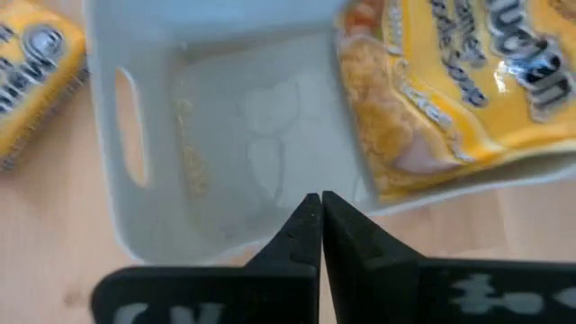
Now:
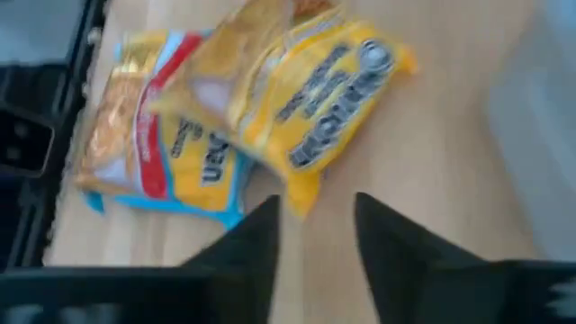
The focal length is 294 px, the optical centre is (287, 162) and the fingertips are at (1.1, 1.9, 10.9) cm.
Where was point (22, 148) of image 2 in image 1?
out of view
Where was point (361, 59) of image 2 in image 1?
[26, 46]
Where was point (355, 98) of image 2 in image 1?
[20, 83]
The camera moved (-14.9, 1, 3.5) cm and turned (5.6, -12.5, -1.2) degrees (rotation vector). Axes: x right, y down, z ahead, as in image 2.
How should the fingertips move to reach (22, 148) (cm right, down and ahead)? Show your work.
Match in image 1: out of view, so can't triangulate
Depth by eye ≈ 20.6 cm
Right of the camera ≈ -18.9 cm
Down from the camera ≈ -1.0 cm
Offset = (right, down, depth) − fingertips = (-18.9, -1.0, 20.6) − (1.1, 1.9, 10.9) = (-20.0, -2.9, 9.7) cm
Between the fingers? no
